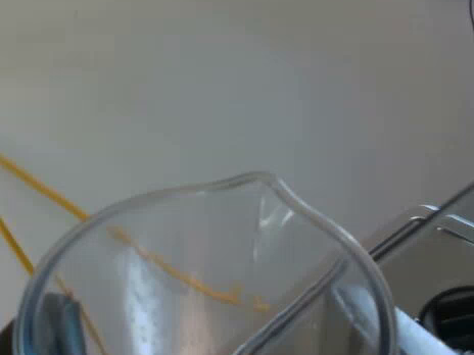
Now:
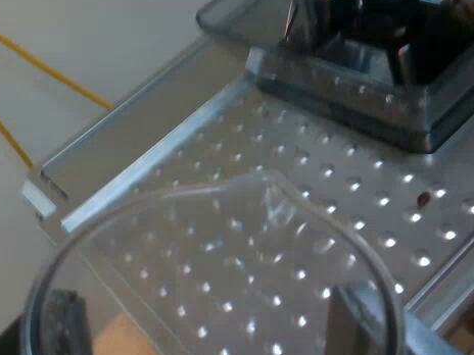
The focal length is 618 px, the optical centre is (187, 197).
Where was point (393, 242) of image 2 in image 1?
out of view
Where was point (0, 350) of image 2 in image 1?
on the gripper
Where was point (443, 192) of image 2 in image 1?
out of view
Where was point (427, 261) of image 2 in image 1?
out of view
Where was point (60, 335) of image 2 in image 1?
on the gripper
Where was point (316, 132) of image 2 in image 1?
out of view
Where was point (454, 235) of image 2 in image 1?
out of view
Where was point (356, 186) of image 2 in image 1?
out of view
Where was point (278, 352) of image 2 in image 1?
out of view
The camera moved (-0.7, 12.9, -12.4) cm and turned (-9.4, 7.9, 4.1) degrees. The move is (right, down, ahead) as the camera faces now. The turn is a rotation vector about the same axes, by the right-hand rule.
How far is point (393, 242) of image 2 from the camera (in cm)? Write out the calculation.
Same point in image 1: out of view, so can't triangulate
Depth ≈ 27.5 cm
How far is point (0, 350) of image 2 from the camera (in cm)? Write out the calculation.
Same point in image 1: it moves with the camera, so can't triangulate
Depth ≈ 9.3 cm
